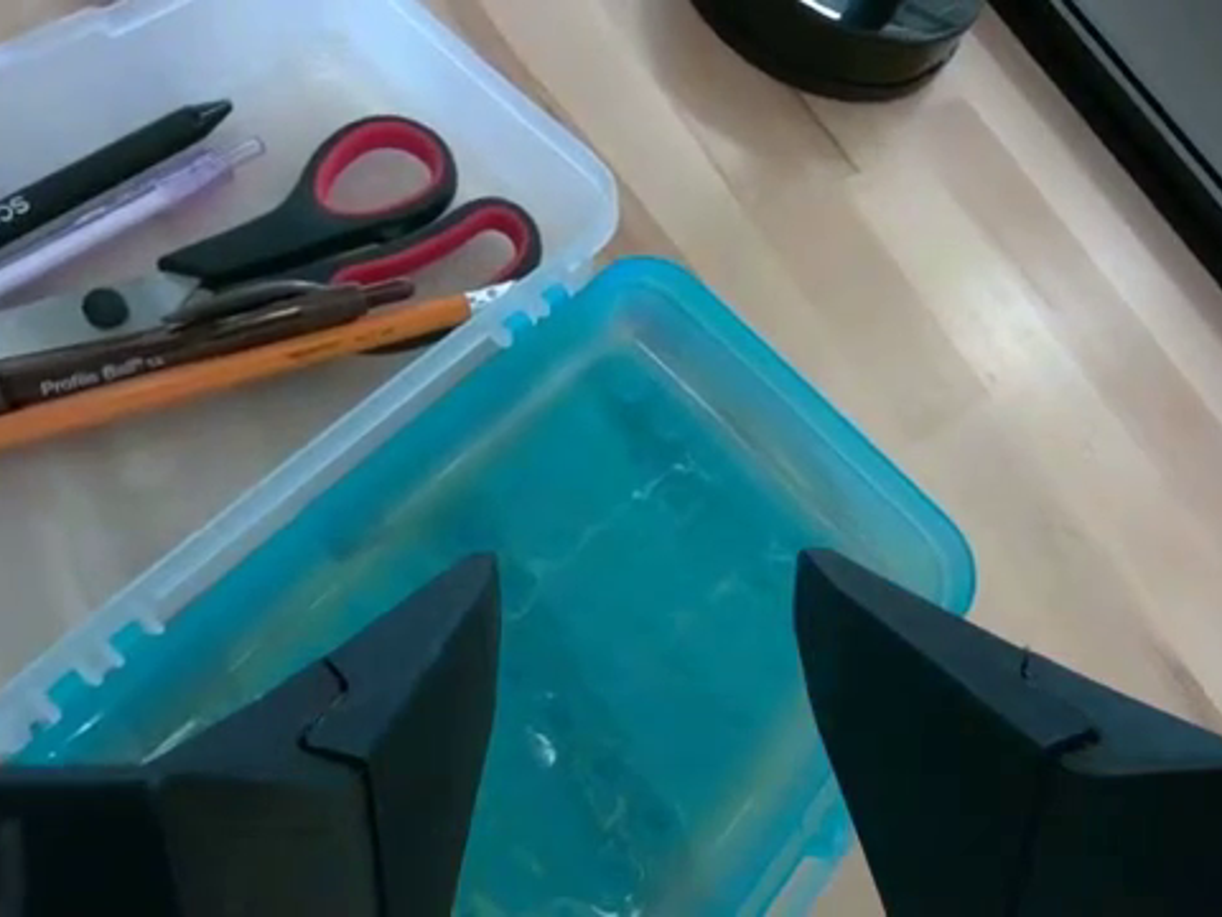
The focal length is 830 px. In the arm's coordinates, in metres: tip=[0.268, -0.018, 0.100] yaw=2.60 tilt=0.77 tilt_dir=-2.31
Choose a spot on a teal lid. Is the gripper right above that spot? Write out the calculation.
Teal lid: at (540, 587)
Going straight down, the gripper lands at: (547, 694)
Gap right in the image ≈ -0.003 m
Gap up in the image ≈ 0.028 m
Image right, in the arm's axes = (cos(yaw), sin(yaw)) = (cos(2.60), sin(2.60)) = (-0.857, 0.516)
Image up, in the arm's axes = (-sin(yaw), cos(yaw)) = (-0.516, -0.857)
Move = gap right × image right + gap up × image up = -0.003 × (-0.857, 0.516) + 0.028 × (-0.516, -0.857) = (-0.012, -0.026) m
Target = tip + move = (0.268, -0.018) + (-0.012, -0.026) = (0.256, -0.044) m
Distance to move = √((-0.012)² + (-0.026)²) = 0.029 m
Lined up (within 0.02 m)? 0.029 ≥ 0.02, so no
